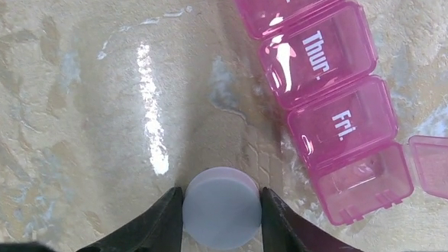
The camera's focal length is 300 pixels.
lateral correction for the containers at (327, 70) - Right.
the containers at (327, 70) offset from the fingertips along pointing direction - 14 mm.
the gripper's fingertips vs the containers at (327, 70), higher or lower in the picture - Lower.
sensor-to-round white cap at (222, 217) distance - 139 mm.
